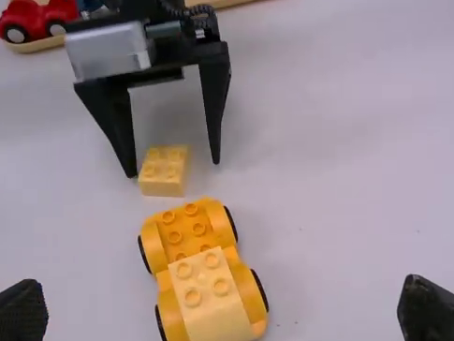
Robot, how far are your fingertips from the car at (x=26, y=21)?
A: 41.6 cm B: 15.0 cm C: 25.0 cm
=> A: 41.6 cm
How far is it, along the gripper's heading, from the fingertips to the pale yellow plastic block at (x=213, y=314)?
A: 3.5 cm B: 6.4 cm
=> B: 6.4 cm
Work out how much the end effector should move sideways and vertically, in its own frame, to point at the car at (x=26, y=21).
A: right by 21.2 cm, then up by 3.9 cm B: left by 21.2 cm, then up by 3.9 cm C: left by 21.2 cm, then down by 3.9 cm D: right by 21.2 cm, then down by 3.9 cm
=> B: left by 21.2 cm, then up by 3.9 cm
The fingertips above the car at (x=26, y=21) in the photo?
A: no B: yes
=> A: no
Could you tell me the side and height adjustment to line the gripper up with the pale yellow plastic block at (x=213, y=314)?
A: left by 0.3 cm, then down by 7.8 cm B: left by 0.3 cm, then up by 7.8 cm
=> A: left by 0.3 cm, then down by 7.8 cm
